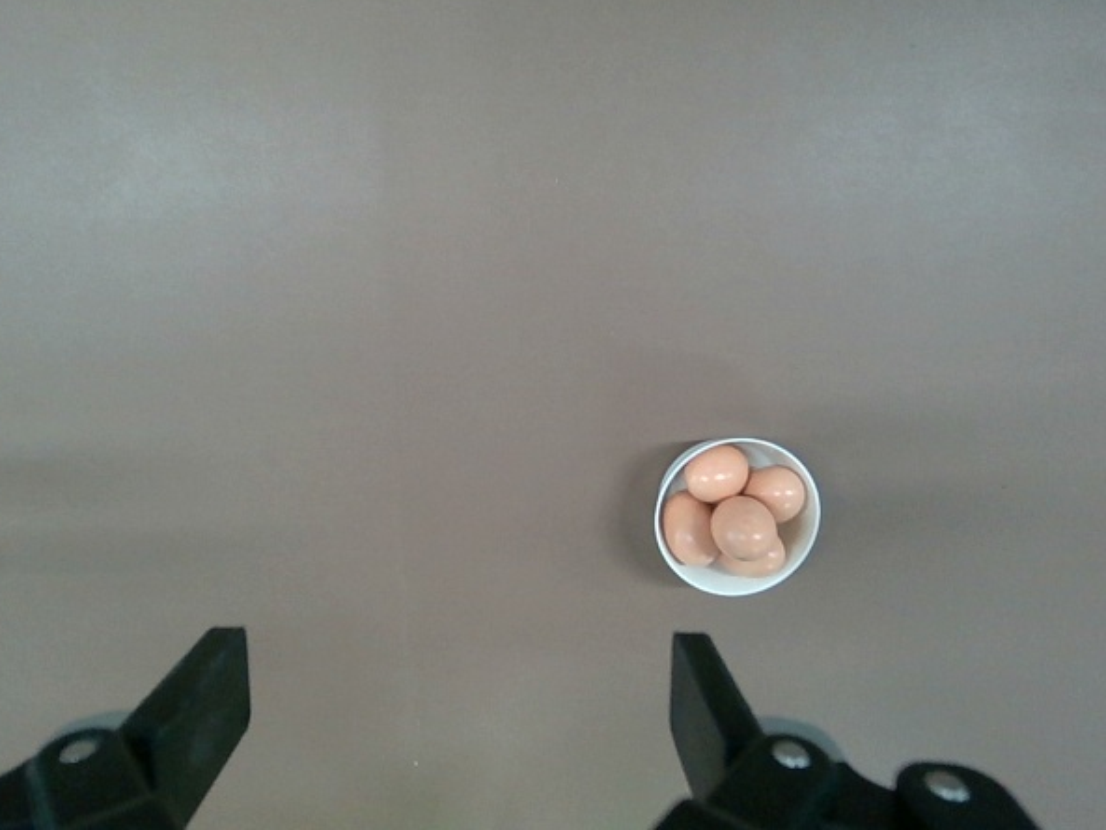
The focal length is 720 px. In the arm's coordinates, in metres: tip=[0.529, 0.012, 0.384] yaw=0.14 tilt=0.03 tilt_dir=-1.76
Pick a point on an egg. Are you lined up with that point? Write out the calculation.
Egg: at (685, 513)
Going straight down, the gripper lands at: (499, 391)
Offset right in the picture ≈ 0.134 m
Offset up in the picture ≈ -0.083 m
Picture right, in the arm's axes = (cos(yaw), sin(yaw)) = (cos(0.14), sin(0.14)) = (0.990, 0.140)
Picture up, in the arm's axes = (-sin(yaw), cos(yaw)) = (-0.140, 0.990)
Move = offset right × picture right + offset up × picture up = 0.134 × (0.990, 0.140) + (-0.083) × (-0.140, 0.990) = (0.144, -0.063) m
New position = tip + move = (0.529, 0.012) + (0.144, -0.063) = (0.673, -0.051) m
Distance to move = √(0.144² + (-0.063)²) = 0.157 m
Lined up (within 0.02 m)? 0.157 ≥ 0.02, so no
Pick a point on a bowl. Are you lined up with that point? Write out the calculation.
Bowl: at (797, 532)
Going straight down, the gripper lands at: (499, 391)
Offset right in the picture ≈ 0.216 m
Offset up in the picture ≈ -0.100 m
Picture right, in the arm's axes = (cos(yaw), sin(yaw)) = (cos(0.14), sin(0.14)) = (0.990, 0.140)
Picture up, in the arm's axes = (-sin(yaw), cos(yaw)) = (-0.140, 0.990)
Move = offset right × picture right + offset up × picture up = 0.216 × (0.990, 0.140) + (-0.100) × (-0.140, 0.990) = (0.228, -0.069) m
New position = tip + move = (0.529, 0.012) + (0.228, -0.069) = (0.757, -0.057) m
Distance to move = √(0.228² + (-0.069)²) = 0.238 m
Lined up (within 0.02 m)? 0.238 ≥ 0.02, so no
